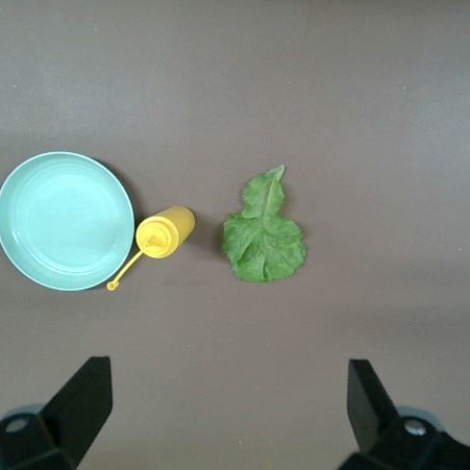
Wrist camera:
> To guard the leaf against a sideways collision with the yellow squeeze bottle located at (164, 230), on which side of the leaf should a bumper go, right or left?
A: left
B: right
A
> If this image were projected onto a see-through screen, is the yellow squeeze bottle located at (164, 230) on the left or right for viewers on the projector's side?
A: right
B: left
B
